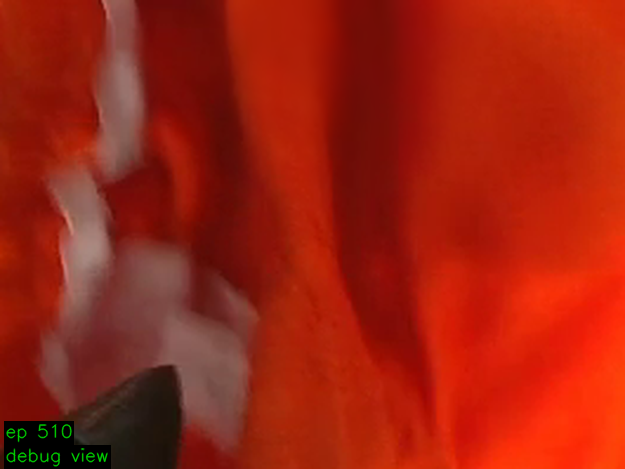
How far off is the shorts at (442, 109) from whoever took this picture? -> 16.5 centimetres
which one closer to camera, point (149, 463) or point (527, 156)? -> point (149, 463)
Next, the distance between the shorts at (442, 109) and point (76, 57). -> 6.3 centimetres
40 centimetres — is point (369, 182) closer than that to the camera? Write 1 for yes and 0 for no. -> 1
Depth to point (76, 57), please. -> 16.0 centimetres
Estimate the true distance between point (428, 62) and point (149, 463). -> 8.3 centimetres
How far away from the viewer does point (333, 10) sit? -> 16.7 centimetres
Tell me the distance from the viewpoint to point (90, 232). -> 17.1 centimetres
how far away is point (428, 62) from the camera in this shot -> 16.4 centimetres
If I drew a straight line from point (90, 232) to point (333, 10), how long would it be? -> 5.9 centimetres
